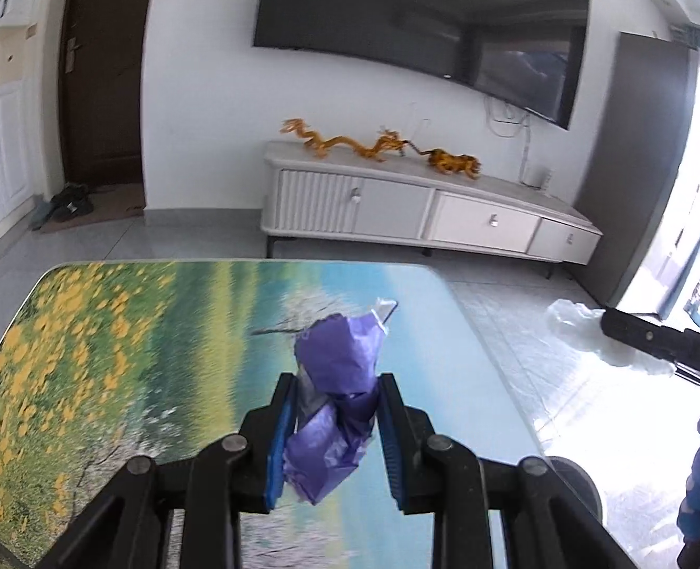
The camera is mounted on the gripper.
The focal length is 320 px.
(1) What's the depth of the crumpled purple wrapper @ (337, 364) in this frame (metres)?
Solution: 0.102
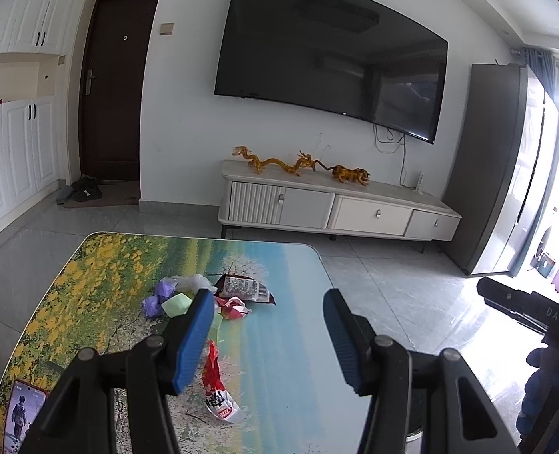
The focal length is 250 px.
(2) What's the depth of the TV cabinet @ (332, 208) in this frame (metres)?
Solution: 1.425
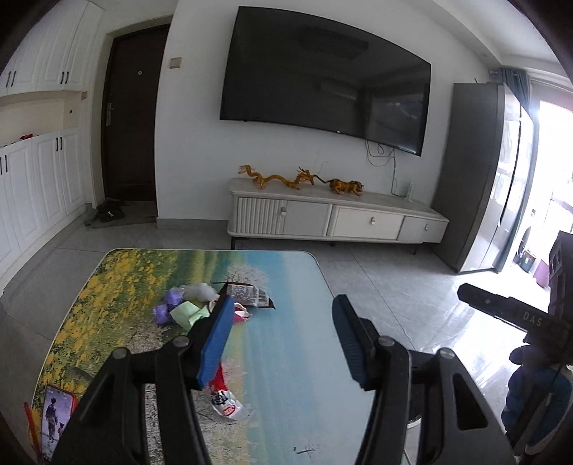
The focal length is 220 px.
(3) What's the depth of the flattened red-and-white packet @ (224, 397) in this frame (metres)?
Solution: 0.226
